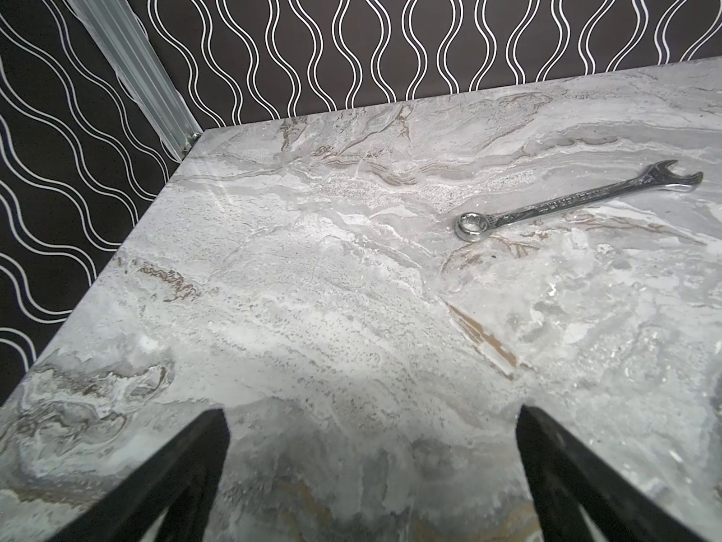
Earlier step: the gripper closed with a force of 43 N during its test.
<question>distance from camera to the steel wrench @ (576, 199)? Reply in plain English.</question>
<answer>Around 210mm.</answer>
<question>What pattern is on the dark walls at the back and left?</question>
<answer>They have pale wavy lines running over them.</answer>
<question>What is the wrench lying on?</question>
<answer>A grey and white marbled surface</answer>
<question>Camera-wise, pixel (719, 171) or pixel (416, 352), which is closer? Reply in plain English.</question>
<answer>Pixel (416, 352), by the look of it.</answer>
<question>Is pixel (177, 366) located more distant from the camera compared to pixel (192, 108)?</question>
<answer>No.</answer>
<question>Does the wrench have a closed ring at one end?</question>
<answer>Yes, it does.</answer>
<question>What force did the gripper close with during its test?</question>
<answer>43 N</answer>
